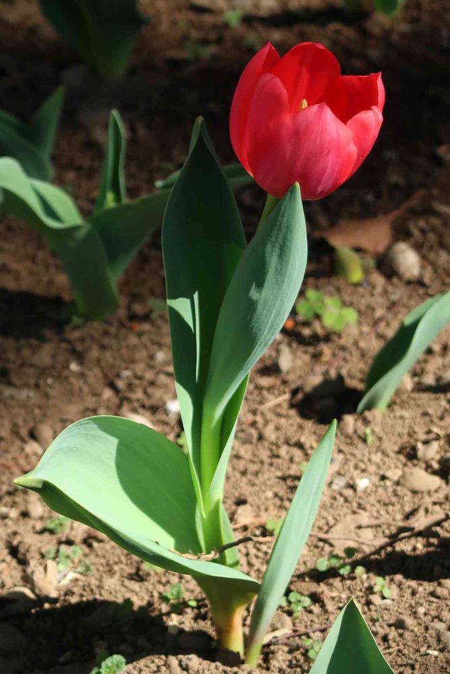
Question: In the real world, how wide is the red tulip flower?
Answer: Approximately 0.058 m

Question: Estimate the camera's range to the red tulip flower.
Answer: Approximately 0.435 m

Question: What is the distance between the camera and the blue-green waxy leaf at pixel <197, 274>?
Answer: Approximately 0.515 m

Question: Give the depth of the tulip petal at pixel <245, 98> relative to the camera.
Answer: Approximately 0.454 m

